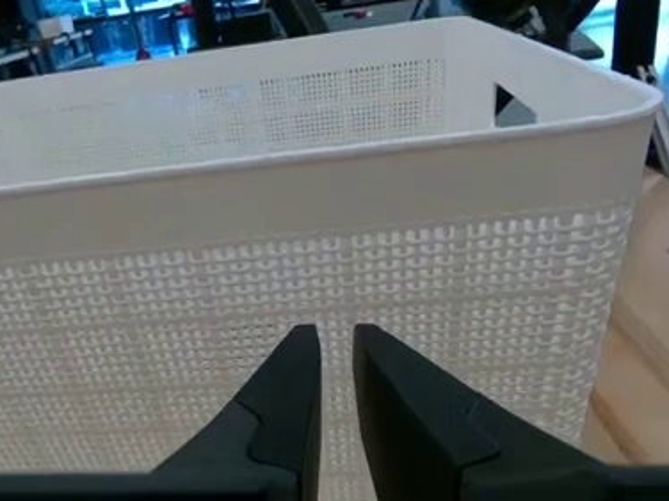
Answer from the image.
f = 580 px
For this image, determine the depth of the tub @ (239, 274). Tell me briefly.
6.9 inches from the camera.
Depth-wise, how much farther is pixel (506, 9) than pixel (91, 185)? Tell me briefly.
Depth difference is 14.1 inches.
Estimate depth: pixel (296, 247). Tell me briefly.
The depth is 6.7 inches.
